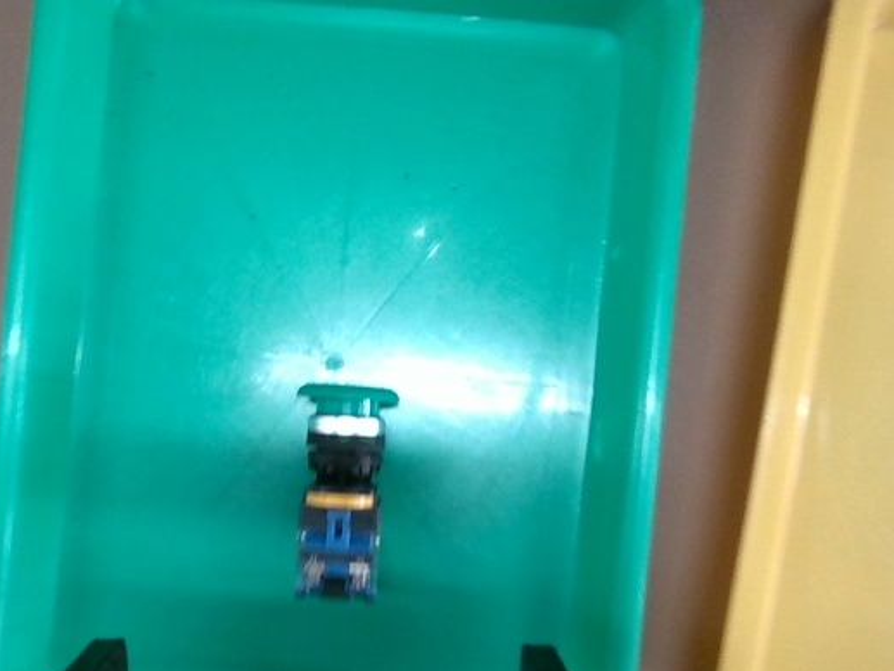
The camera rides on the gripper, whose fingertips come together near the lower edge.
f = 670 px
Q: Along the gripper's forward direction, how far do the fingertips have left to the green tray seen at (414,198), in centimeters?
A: Projected onto the approach axis, the distance from the fingertips to the green tray seen at (414,198) comes to 12.7cm.
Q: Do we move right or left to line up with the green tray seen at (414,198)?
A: To reach the green tray seen at (414,198), the hand has to go right.
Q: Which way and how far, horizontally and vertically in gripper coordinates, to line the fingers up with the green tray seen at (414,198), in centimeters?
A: Aligning the claw with the green tray seen at (414,198) in gripper coordinates takes 2.8cm right and 13.6cm up.
